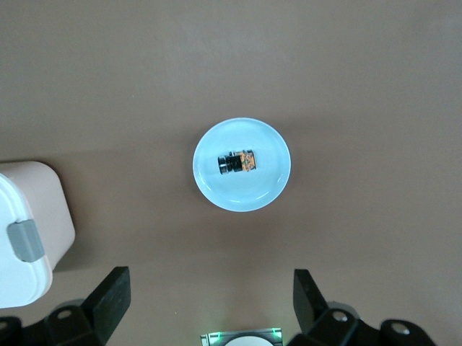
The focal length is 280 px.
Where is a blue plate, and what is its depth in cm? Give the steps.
Location: (236, 191)
Edges: (193, 164), (290, 164)
Apparent size = 290 - 193 = 97 px
True size ≈ 18.4 cm
Distance = focal length × true size / apparent size = 280 × 18.4 / 97 = 53.1 cm
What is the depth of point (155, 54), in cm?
48.2
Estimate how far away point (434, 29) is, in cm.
47.7
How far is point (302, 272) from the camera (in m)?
0.14
